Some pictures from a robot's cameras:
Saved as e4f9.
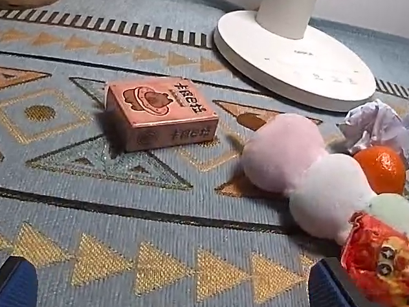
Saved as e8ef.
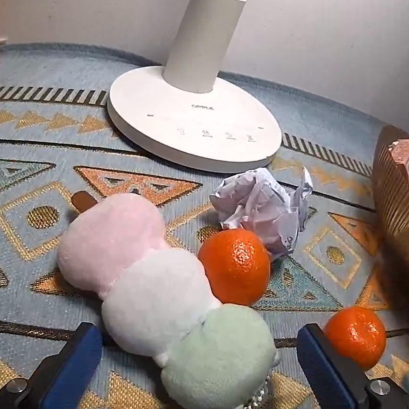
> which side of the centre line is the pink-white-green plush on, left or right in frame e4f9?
Right.
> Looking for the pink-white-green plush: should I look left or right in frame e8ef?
Left.
